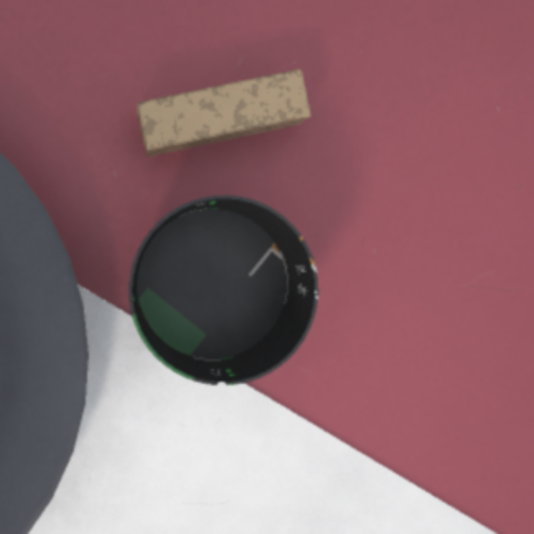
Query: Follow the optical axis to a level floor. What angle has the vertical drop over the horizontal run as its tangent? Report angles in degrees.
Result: 80°
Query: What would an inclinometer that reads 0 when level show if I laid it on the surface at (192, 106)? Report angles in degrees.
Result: 0°
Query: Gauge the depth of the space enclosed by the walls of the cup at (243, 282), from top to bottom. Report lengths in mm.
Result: 42 millimetres
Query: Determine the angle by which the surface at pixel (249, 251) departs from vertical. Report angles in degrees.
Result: 90°
